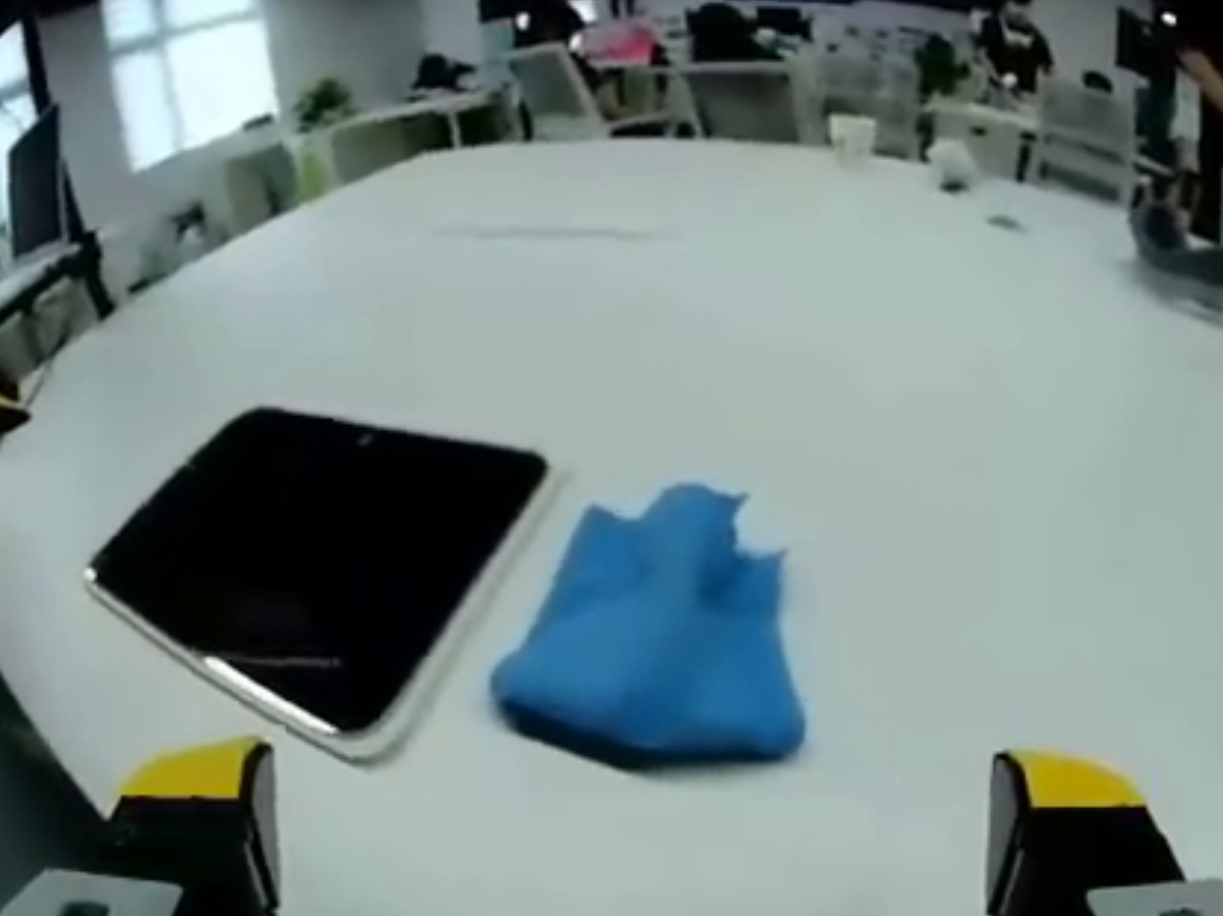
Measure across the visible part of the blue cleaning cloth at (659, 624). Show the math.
Real size ≈ 8.4 cm
Endpoints: (531, 631), (776, 619)
Size in the image = √((776 - 531)² + (631 - 619)²) = 245 px
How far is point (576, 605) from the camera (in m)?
0.215
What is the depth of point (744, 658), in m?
0.189
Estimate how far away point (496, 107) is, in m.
3.936
